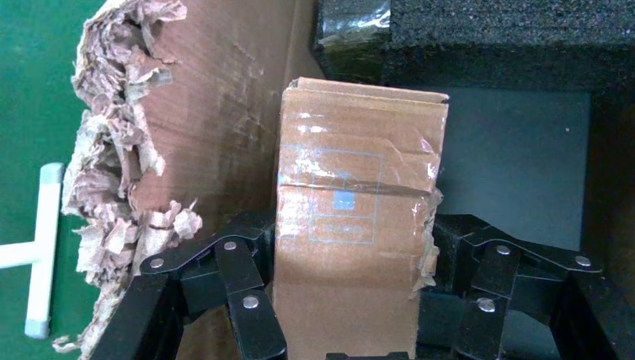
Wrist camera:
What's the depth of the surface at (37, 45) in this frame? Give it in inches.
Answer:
13.8 inches
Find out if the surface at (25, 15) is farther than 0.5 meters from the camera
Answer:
no
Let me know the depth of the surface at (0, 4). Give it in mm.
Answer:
355 millimeters
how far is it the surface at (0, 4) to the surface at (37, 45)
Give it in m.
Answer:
0.054 meters
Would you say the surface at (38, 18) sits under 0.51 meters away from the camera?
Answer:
yes
